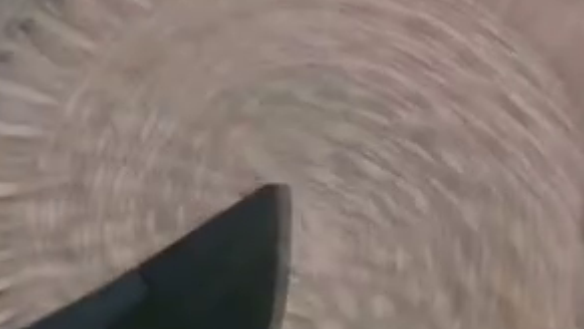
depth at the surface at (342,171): 25.8 centimetres
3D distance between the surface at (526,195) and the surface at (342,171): 7.3 centimetres
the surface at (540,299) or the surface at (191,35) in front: the surface at (540,299)
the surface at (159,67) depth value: 27.6 centimetres
